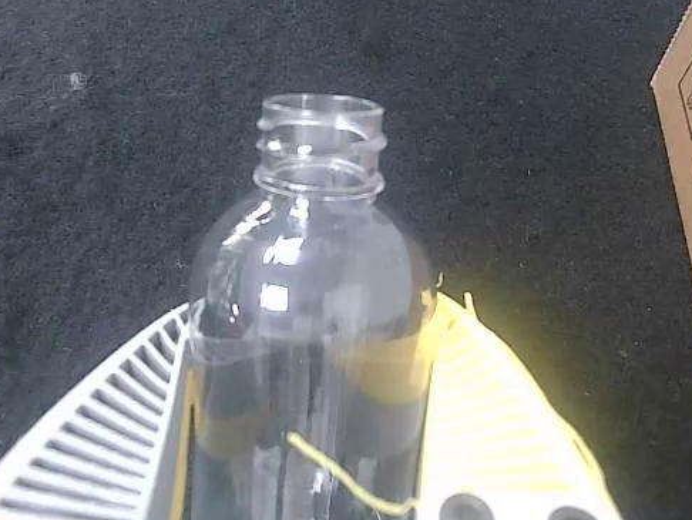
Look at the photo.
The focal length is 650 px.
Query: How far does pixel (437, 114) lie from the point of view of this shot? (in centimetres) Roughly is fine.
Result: Around 23 centimetres.
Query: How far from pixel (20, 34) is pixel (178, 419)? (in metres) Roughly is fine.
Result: Roughly 0.22 metres.
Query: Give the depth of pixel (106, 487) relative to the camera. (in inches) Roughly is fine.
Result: It's about 3 inches away.
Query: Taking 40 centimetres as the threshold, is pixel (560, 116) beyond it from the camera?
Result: no
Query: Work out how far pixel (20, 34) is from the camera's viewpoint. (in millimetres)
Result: 258 millimetres from the camera.
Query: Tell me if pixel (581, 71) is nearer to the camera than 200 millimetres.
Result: no
